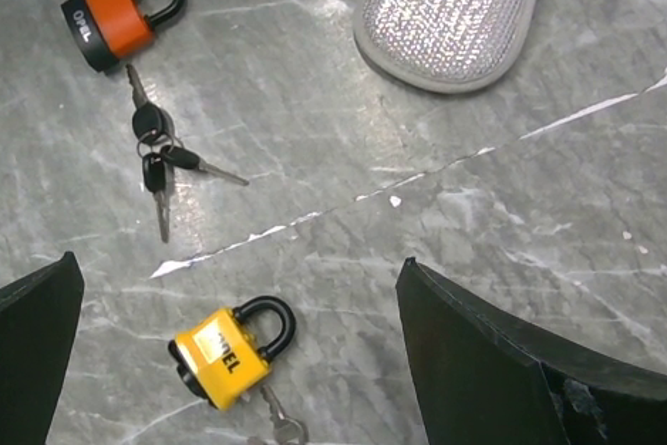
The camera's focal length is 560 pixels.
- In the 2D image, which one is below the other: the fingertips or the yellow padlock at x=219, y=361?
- the yellow padlock at x=219, y=361
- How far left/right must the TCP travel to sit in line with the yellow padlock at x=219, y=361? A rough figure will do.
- 15 millimetres to the left
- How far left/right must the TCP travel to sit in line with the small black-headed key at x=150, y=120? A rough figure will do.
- 61 millimetres to the left
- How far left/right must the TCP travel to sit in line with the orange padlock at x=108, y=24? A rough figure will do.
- 85 millimetres to the left
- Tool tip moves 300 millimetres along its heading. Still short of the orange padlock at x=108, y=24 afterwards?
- no
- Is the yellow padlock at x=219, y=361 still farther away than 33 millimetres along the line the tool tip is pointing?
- yes
